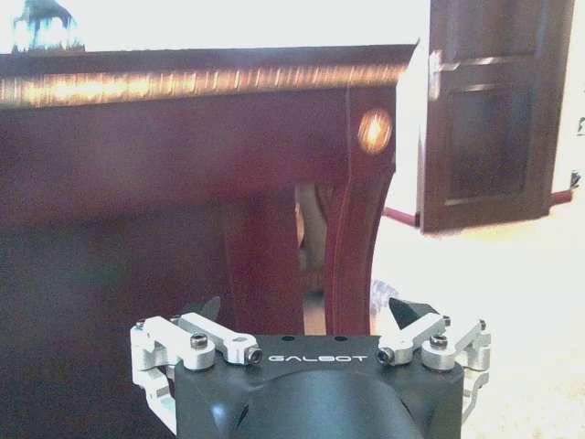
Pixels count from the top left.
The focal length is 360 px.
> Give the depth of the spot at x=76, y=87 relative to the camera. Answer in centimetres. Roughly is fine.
Approx. 32 centimetres.
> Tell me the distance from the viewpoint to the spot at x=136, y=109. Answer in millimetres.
Approx. 336 millimetres.
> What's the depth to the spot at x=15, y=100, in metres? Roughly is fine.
Approx. 0.30 metres.
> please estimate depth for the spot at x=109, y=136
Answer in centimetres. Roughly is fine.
Approx. 34 centimetres.
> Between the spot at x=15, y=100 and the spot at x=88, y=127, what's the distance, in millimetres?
Approx. 57 millimetres.
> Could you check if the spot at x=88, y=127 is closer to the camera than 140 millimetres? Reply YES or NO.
NO.
